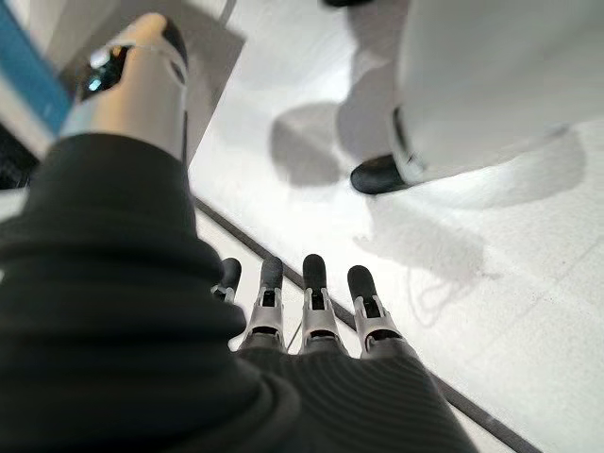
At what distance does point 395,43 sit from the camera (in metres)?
0.529

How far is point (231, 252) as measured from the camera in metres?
0.541

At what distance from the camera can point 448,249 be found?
53.2 cm

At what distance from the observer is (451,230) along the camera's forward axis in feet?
1.732

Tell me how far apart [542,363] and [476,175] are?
12.94 inches

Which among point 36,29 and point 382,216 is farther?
point 36,29

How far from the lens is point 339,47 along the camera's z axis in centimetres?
55.5

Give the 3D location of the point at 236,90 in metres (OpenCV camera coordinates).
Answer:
(-0.094, -0.243, 0.614)

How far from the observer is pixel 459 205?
1.708ft

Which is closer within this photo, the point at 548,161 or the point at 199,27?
the point at 548,161

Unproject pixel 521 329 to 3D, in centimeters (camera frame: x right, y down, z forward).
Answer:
(40.1, 20.4, 51.4)

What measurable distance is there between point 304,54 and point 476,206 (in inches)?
16.17

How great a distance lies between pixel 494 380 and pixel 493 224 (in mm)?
268

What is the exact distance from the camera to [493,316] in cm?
52.3

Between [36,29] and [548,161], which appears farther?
[36,29]

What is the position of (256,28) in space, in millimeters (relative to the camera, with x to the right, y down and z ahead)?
(-51, -352, 594)

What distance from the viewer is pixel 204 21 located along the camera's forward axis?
0.621 m

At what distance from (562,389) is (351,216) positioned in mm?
434

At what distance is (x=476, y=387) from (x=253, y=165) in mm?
569

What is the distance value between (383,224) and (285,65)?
35.8cm

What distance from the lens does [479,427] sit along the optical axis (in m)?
0.515
